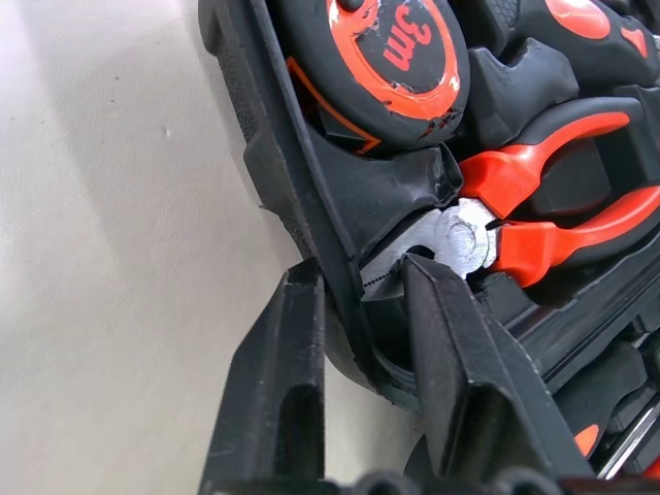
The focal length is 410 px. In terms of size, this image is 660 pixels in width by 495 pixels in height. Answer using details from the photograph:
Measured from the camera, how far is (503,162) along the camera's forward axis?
11.7cm

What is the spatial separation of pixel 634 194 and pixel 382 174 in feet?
0.342

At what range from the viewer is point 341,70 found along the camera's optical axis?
0.089 meters

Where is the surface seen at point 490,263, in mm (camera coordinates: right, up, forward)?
(46, -4, 119)

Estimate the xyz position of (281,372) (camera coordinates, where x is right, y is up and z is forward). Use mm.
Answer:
(-8, -19, 63)

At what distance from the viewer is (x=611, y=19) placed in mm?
145

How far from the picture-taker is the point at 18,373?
3.66 inches

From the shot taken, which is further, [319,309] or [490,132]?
[490,132]

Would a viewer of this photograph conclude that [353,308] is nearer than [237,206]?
Yes

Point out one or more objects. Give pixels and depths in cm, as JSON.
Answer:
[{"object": "orange tape measure", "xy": [397, 53], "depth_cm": 9.7}]

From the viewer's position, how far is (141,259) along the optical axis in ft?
0.351

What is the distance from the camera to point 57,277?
9.8cm

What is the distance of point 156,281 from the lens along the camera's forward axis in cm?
10.8

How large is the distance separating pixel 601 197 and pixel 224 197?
0.129 metres

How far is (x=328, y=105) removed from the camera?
0.092 m

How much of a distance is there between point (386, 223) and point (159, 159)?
0.064 meters

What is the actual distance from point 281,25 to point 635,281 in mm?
150

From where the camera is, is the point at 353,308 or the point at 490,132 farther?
the point at 490,132
